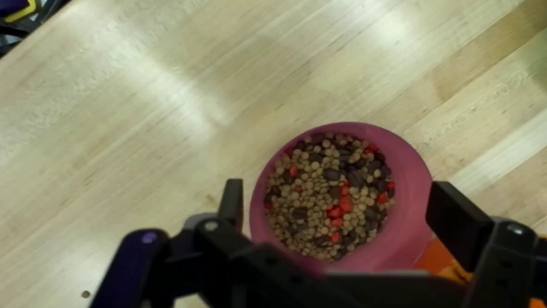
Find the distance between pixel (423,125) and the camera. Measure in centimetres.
It's roughly 25.1 cm from the lens.
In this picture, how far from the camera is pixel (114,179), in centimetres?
Approximately 24.2 cm.
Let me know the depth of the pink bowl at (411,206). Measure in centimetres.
Close to 23.6 cm.
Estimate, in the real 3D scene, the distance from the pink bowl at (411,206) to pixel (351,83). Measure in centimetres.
Best guess: 9.6 cm.
